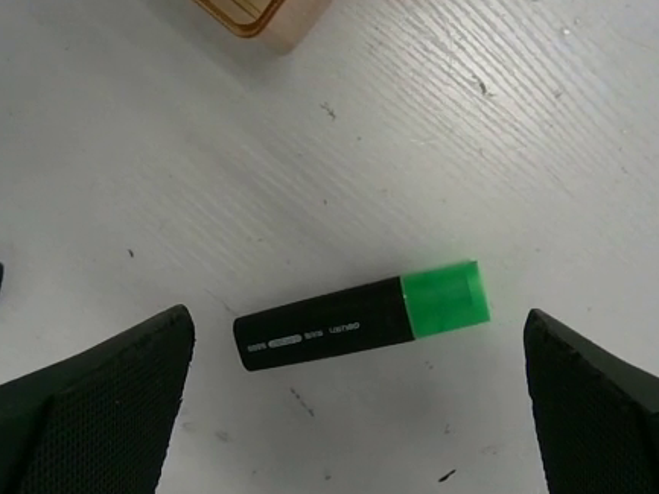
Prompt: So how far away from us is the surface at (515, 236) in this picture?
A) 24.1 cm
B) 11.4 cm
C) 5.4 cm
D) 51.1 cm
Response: A

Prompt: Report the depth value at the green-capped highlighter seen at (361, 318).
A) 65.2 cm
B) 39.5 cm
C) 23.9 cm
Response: C

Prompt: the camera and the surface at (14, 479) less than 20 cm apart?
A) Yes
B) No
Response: A

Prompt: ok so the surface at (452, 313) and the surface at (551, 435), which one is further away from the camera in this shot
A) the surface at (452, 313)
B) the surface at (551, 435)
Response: A

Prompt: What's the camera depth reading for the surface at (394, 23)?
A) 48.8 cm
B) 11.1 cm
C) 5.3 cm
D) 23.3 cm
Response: D

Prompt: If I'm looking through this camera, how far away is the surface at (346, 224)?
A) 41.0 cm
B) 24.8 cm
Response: B

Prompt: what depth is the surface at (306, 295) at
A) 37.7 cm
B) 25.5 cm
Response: B

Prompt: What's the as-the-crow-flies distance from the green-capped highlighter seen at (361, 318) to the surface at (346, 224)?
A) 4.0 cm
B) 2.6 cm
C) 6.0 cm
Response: A

